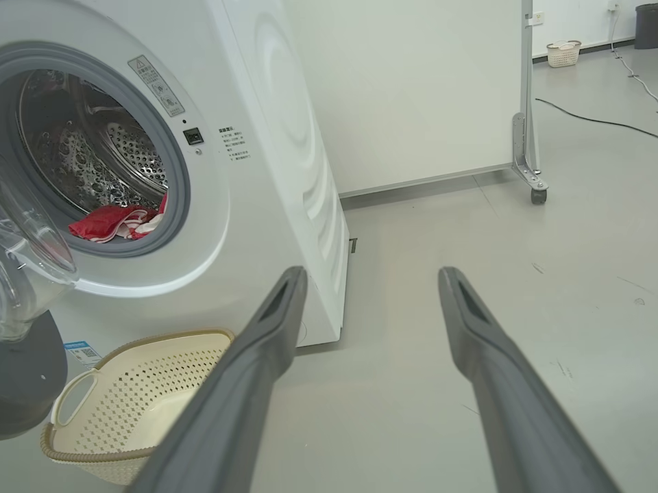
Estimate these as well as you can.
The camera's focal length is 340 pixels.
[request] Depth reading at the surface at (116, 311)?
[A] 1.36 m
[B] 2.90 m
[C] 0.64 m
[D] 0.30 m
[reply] [C] 0.64 m
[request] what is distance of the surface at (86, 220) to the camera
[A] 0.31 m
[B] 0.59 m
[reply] [B] 0.59 m
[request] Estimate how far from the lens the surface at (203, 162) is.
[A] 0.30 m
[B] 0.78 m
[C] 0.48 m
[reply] [C] 0.48 m
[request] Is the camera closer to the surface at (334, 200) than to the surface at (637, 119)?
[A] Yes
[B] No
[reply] [A] Yes
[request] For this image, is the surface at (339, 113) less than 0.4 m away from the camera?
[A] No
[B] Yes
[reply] [A] No
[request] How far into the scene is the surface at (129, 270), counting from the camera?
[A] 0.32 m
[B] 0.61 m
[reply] [B] 0.61 m
